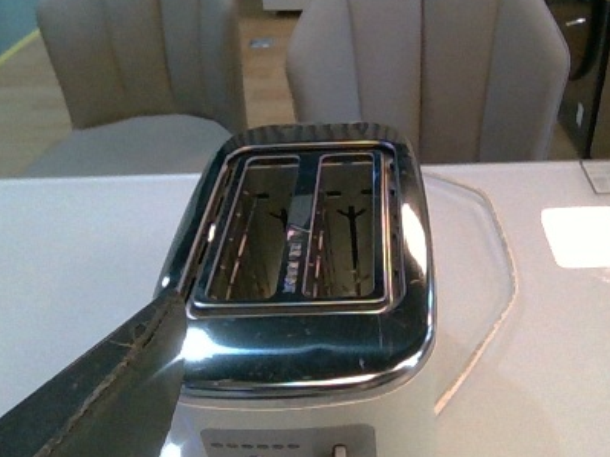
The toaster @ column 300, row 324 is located 8 inches from the end effector's fingertips.
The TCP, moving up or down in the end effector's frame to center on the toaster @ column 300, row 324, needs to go 6 inches down.
